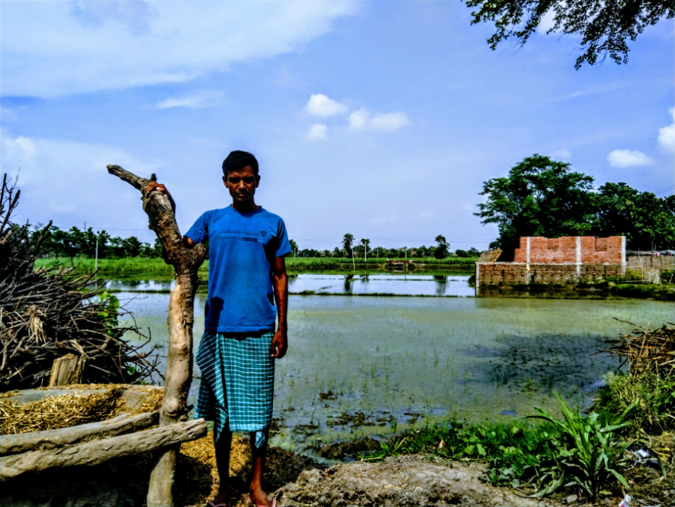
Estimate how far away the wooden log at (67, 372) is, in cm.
276.4
